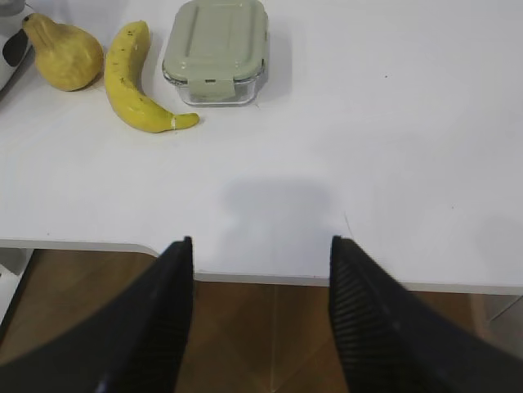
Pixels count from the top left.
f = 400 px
Operator: What move, in centimetres along the camera axes (x right, y up, z backward), would bring the gripper's fingertips exactly to the banana?
Robot: -14.2, 13.7, -32.9
